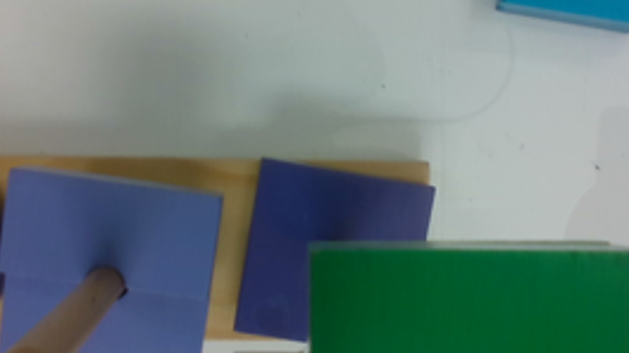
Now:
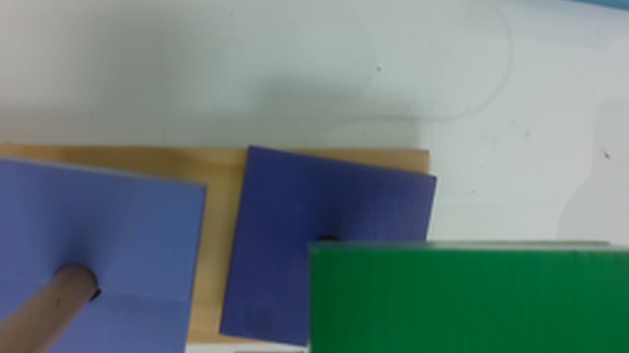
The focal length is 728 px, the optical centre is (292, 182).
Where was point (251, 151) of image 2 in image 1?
[264, 163]
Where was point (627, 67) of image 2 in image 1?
[617, 85]
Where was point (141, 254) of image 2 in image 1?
[164, 257]
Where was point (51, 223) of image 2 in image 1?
[84, 229]
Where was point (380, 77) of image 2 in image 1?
[384, 93]
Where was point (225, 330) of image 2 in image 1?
[239, 327]
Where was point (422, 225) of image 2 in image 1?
[422, 230]
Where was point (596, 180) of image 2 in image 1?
[587, 190]
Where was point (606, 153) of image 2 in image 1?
[598, 163]
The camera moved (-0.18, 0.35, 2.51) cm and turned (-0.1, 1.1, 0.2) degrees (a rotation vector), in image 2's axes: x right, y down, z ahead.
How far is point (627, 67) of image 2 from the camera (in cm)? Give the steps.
In image 1: (617, 85)
Lens distortion: small
With the camera's turn undone = (617, 85) rotated by (0.1, -1.1, -0.2) degrees = (600, 83)
Disparity in x = 600 - 627 = -27 px
Pixels from centre = 600 - 292 = 308 px
Depth = (focal length × move right - pixels from centre × move ahead) / disparity = (728 × (-0.18) - 308 × 2.51) / (-27) = (-131.04 - 773.08) / (-27) = -904.12 / (-27) = 33.5 cm
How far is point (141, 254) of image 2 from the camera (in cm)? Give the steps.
In image 1: (164, 257)
Lens distortion: small
With the camera's turn undone = (164, 257) rotated by (0.1, -1.1, -0.2) degrees = (150, 256)
Disparity in x = 150 - 141 = 9 px, too small to triangulate
Depth by eye ≈ 24.0 cm
